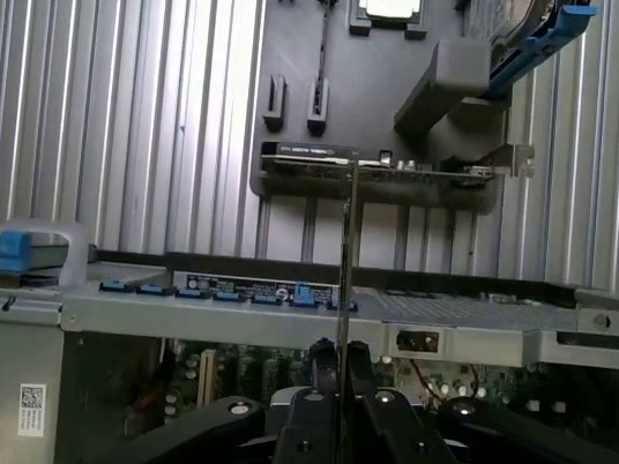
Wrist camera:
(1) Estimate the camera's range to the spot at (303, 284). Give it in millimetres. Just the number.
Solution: 369
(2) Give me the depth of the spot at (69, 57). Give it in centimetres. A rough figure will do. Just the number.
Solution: 39
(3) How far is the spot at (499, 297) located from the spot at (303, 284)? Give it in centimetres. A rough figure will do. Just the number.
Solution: 15
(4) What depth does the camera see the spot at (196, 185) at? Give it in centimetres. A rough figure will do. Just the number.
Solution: 38
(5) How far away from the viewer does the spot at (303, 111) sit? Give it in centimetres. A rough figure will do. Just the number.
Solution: 38
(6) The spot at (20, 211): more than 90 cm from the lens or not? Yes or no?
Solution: No.
